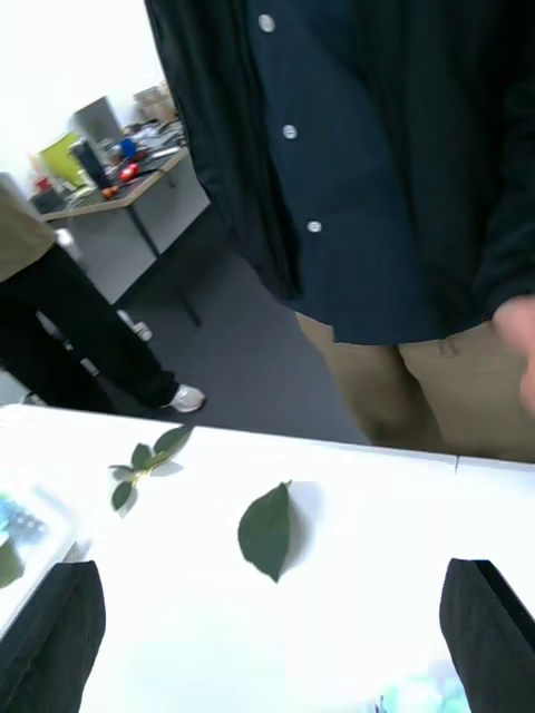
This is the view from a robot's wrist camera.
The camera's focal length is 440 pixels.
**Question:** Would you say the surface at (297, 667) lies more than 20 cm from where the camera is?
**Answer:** Yes.

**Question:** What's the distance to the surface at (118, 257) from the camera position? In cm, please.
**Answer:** Approximately 276.0 cm.

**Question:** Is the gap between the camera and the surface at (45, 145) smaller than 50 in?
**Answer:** No.

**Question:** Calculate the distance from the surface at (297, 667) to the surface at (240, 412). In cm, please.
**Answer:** Close to 131.6 cm.

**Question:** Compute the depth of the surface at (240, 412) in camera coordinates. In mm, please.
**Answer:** 1699 mm from the camera.

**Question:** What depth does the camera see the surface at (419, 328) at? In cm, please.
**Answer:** Depth: 45.4 cm.

